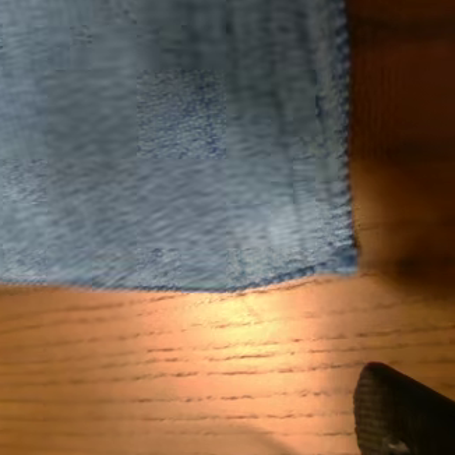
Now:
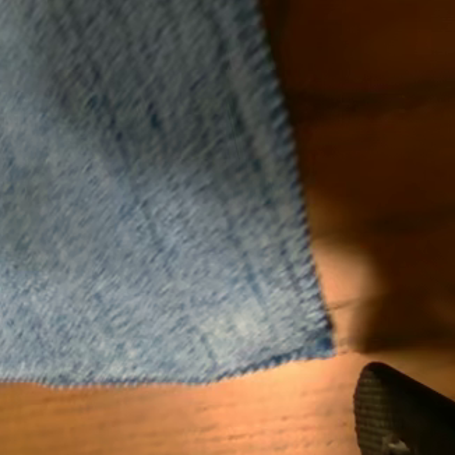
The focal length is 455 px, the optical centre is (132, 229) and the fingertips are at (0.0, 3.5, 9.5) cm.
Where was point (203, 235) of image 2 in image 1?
[255, 140]
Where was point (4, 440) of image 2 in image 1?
[23, 348]
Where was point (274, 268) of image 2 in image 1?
[314, 179]
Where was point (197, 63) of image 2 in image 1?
out of view
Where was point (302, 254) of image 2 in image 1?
[341, 171]
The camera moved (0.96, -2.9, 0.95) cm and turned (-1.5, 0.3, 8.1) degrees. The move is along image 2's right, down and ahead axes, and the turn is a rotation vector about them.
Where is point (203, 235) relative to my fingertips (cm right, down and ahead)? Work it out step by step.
Same point in image 1: (255, 140)
Lens distortion: small
Corrected for the turn = (255, 140) rotated by (1.5, -0.3, -8.1) degrees = (239, 111)
Shift in y = 111 - 235 = -124 px
Pixels from centre = 111 - 229 = -118 px
Depth = (focal length × move down - pixels from centre × move ahead) / shift = (455 × (-2.9) - (-118) × 0.95) / (-124) = (-1319.5 - (-112.1)) / (-124) = -1207.4 / (-124) = 9.7 cm
Right of the camera = (x - centre x) × depth / focal length = (203 - 132) × 9.7 / 455 = 1.5 cm
Down from the camera = (y - centre y) × depth / focal length = (235 - 229) × 9.7 / 455 = 0.1 cm
From the fingertips = (right, down, depth) - fingertips = (1.5, 0.1, 9.7) - (0.0, 3.5, 9.5) = (1.5, -3.4, 0.2) cm
Is that point where the fingertips would close? no
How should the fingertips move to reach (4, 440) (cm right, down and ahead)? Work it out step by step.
Same point in image 1: (23, 348)
Lens distortion: small
Corrected for the turn = (23, 348) rotated by (1.5, -0.3, -8.1) degrees = (38, 350)
Shift in y = 350 - 440 = -90 px
Pixels from centre = 350 - 229 = 121 px
Depth = (focal length × move down - pixels from centre × move ahead) / shift = (455 × (-2.9) - 121 × 0.95) / (-90) = (-1319.5 - 114.95) / (-90) = -1434.45 / (-90) = 15.9 cm
Right of the camera = (x - centre x) × depth / focal length = (4 - 132) × 15.9 / 455 = -4.5 cm
Down from the camera = (y - centre y) × depth / focal length = (440 - 229) × 15.9 / 455 = 7.4 cm
From the fingertips = (right, down, depth) - fingertips = (-4.5, 7.4, 15.9) - (0.0, 3.5, 9.5) = (-4.5, 3.9, 6.4) cm
Is that point where the fingertips would close? no
